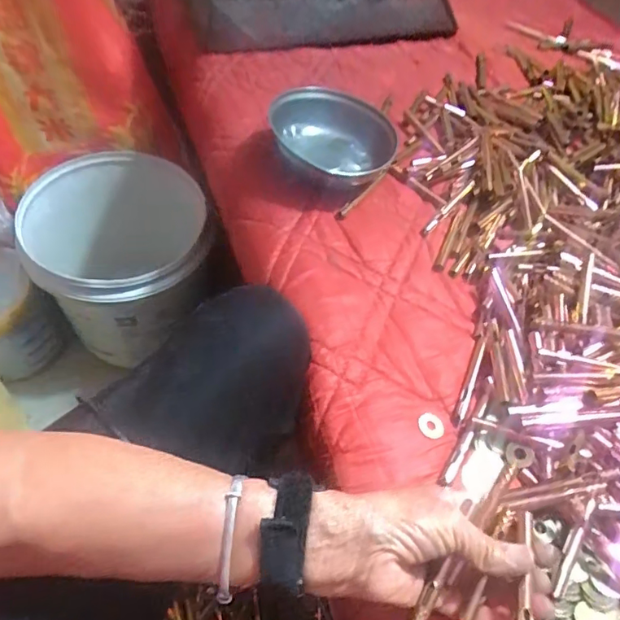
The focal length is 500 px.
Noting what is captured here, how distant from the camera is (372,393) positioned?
16.35 inches

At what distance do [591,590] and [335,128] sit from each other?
494mm

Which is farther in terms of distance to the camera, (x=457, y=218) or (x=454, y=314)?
(x=457, y=218)

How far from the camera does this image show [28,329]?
0.80 meters

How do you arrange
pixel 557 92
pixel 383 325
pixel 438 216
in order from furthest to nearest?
pixel 557 92 → pixel 438 216 → pixel 383 325

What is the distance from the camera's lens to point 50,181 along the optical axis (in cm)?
79.0

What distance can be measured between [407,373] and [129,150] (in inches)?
24.80

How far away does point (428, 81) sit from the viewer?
74.5 cm

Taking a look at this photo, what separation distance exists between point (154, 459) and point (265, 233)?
0.864 feet

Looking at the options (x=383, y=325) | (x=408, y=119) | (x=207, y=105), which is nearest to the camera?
(x=383, y=325)

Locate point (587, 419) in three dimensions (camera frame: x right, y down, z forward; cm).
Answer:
(21.6, 8.5, 39.0)

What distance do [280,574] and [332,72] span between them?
25.18 inches

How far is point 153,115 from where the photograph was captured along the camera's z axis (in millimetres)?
895

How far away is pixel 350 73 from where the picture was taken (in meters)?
0.71

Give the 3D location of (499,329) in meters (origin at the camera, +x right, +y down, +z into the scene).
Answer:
(0.171, 0.018, 0.454)

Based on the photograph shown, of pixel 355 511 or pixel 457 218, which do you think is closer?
pixel 355 511

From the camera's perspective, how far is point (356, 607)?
358 millimetres

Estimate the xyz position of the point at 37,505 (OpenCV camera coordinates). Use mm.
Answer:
(-147, 105, 270)

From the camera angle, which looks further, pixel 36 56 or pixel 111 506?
pixel 36 56

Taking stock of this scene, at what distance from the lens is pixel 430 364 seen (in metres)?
0.44

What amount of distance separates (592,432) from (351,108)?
41.3 centimetres

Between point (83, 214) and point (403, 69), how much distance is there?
57.1 centimetres

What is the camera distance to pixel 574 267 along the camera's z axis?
18.51 inches
